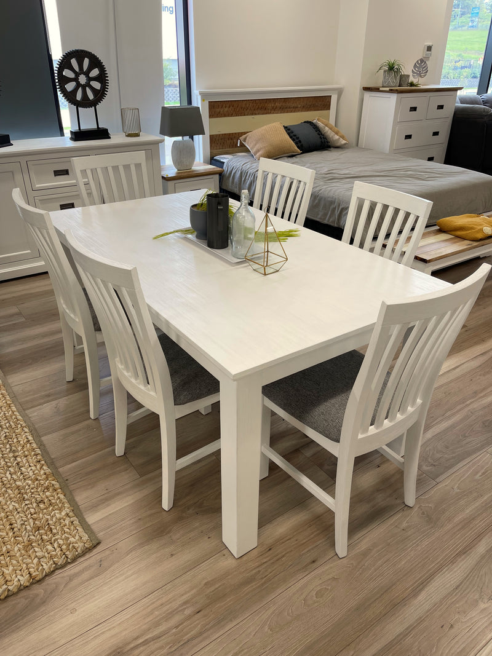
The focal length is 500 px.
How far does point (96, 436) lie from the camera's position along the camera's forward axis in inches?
83.0

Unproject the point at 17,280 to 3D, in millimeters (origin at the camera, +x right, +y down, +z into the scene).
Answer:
(-1617, -335, 3510)

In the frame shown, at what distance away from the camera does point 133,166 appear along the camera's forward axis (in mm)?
2764

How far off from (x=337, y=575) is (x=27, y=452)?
126 cm

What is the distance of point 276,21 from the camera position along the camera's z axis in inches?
181

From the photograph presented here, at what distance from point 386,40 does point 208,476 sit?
4.97 meters

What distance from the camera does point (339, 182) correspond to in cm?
365

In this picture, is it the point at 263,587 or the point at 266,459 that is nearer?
the point at 263,587

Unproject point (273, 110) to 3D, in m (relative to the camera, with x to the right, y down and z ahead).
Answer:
(0.26, -2.11, 4.80)

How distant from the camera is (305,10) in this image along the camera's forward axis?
4.74 m

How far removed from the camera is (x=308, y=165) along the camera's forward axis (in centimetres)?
415

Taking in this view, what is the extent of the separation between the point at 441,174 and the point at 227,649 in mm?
3650

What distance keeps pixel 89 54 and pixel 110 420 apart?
2.58 meters

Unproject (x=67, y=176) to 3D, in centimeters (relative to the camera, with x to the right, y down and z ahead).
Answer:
(-124, -105, 345)

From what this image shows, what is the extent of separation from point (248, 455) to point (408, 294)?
0.74m

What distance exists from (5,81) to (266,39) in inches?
93.4

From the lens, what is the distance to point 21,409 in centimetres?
224

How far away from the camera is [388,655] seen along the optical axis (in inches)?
52.8

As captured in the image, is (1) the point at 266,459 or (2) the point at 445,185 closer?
(1) the point at 266,459

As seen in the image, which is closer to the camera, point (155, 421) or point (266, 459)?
point (266, 459)

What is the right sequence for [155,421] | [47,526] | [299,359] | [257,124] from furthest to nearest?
[257,124] > [155,421] > [47,526] > [299,359]

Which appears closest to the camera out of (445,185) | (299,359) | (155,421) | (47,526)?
(299,359)

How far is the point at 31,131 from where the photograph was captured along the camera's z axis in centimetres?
373
